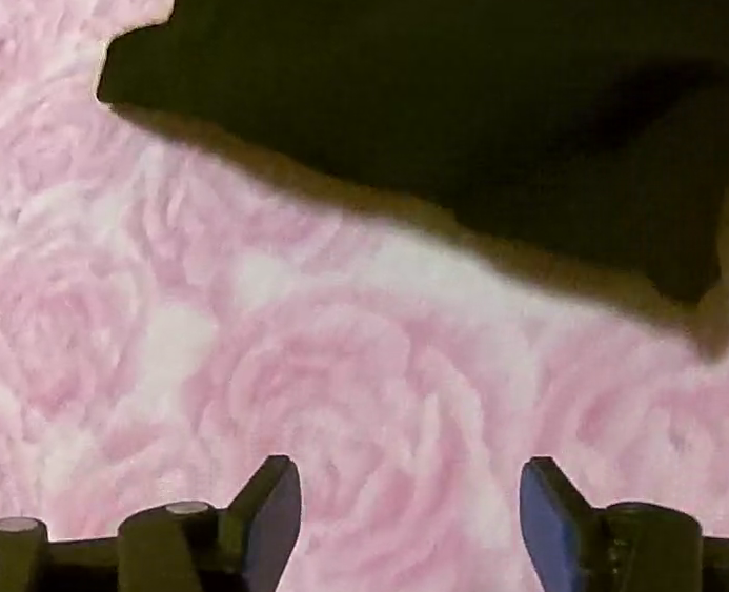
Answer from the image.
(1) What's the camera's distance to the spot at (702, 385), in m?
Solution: about 0.220 m
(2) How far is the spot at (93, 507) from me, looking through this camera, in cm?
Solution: about 30.6 cm
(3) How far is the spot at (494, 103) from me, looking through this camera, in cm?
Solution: about 25.7 cm
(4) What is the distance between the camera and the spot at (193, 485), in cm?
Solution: about 28.9 cm
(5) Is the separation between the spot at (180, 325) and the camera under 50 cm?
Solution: yes
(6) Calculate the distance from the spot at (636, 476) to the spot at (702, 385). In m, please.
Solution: about 0.034 m
